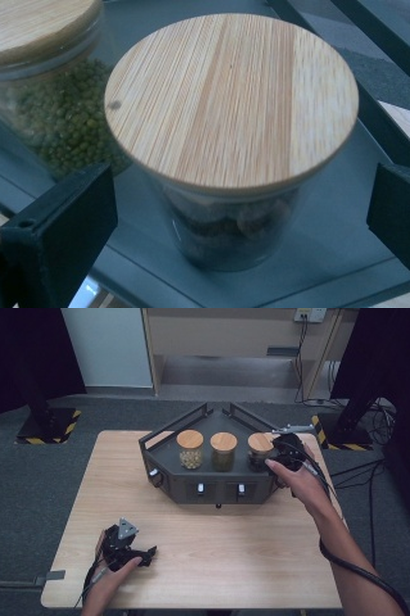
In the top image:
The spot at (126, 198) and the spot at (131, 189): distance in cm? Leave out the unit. 0.5
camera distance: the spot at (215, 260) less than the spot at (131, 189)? yes
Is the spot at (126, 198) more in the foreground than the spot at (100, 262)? no
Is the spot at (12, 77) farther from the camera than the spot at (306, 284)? no
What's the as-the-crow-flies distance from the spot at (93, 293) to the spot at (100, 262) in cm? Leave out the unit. 3.1
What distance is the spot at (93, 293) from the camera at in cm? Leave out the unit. 12.7
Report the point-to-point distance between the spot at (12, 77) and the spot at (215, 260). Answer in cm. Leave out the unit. 9.8
